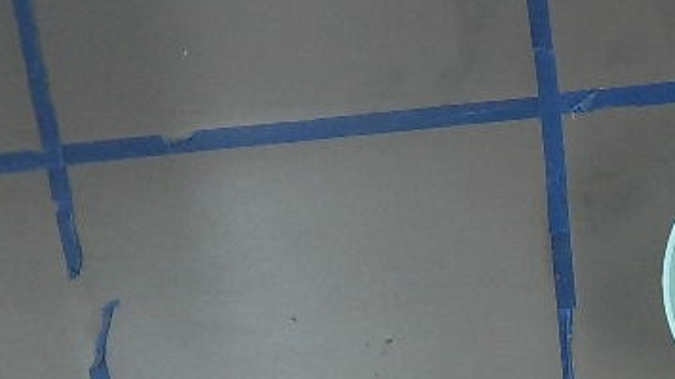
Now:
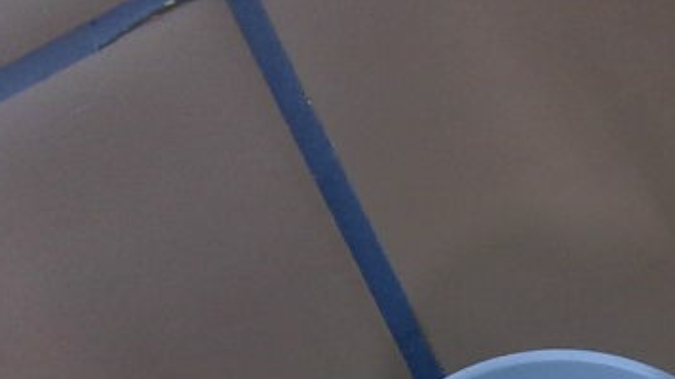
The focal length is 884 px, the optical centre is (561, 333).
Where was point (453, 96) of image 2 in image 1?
out of view
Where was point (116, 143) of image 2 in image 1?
out of view
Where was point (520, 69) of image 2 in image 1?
out of view
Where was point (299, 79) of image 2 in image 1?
out of view
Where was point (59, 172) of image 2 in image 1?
out of view
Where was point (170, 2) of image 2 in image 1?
out of view
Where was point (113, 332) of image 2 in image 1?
out of view
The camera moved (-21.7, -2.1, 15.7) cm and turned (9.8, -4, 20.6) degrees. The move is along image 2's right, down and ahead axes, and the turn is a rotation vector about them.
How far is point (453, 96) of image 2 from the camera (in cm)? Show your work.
Match in image 1: out of view, so can't triangulate
Depth by eye: about 29.1 cm
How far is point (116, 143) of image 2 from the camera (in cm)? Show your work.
Match in image 1: out of view, so can't triangulate
Depth by eye: about 29.2 cm
